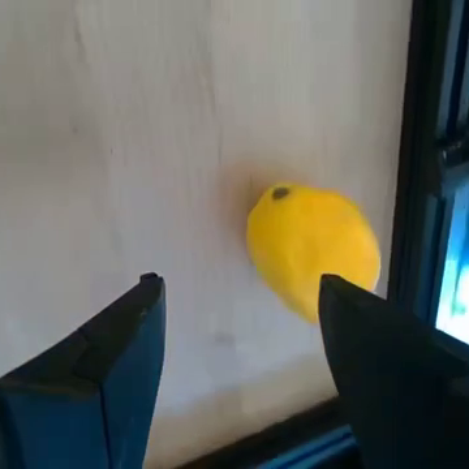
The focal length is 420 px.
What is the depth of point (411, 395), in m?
0.065
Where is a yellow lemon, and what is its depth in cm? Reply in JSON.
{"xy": [312, 239], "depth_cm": 16.2}
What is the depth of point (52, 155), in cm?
15.0
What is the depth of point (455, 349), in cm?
6.8
